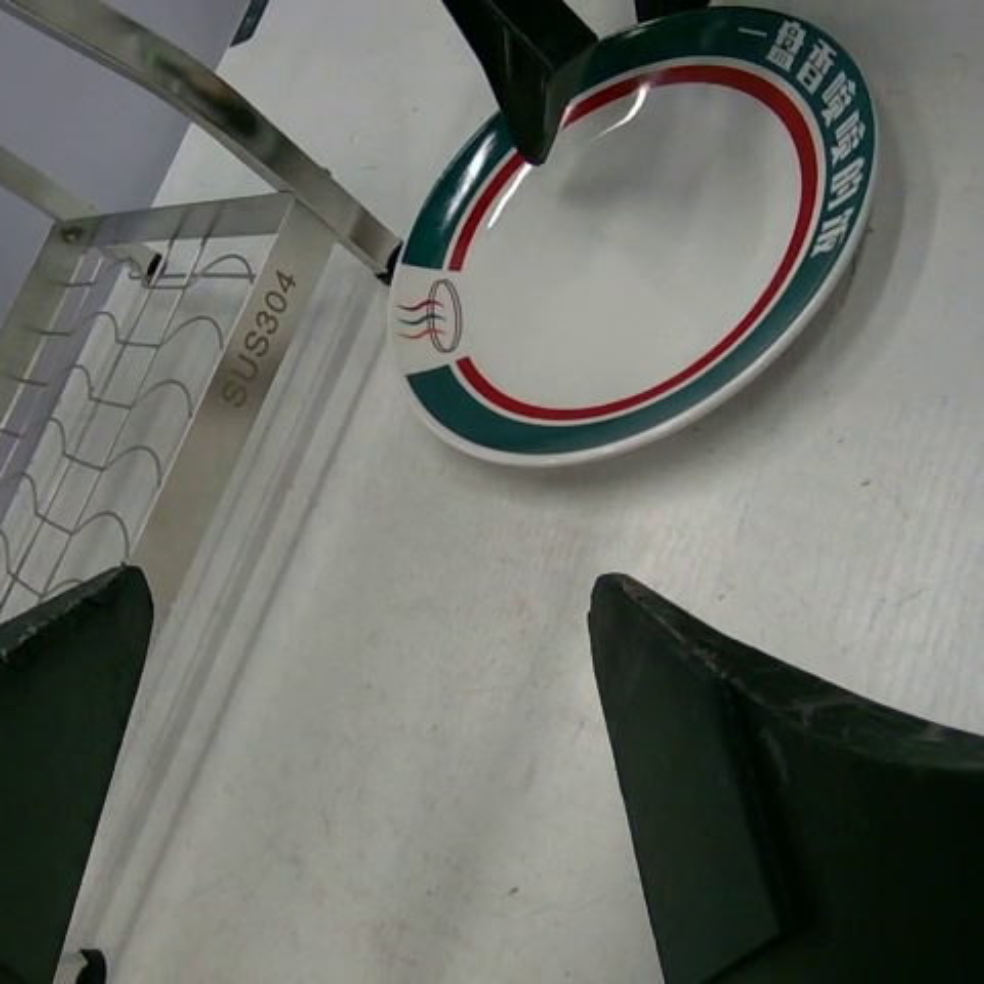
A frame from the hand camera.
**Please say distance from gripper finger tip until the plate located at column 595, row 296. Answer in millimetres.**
225 mm

